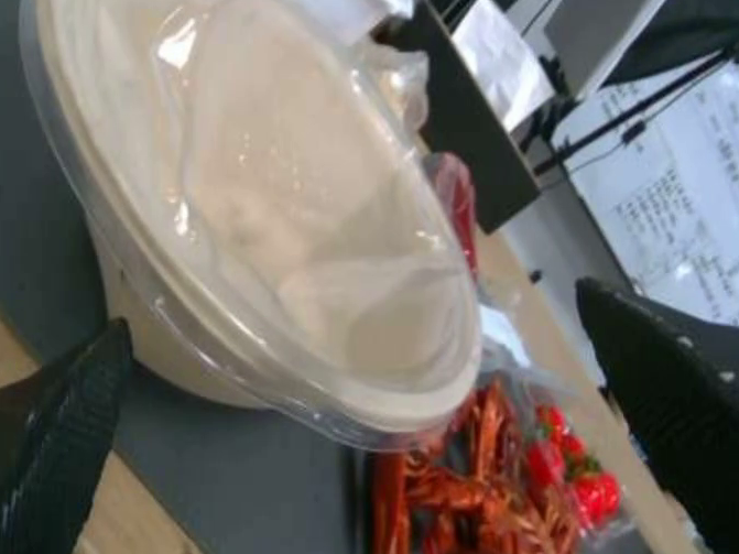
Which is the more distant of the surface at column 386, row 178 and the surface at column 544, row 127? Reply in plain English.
The surface at column 544, row 127, I'd say.
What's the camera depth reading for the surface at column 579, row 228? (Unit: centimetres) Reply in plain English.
301.0 centimetres or so.
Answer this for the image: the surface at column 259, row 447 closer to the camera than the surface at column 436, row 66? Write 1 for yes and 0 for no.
1
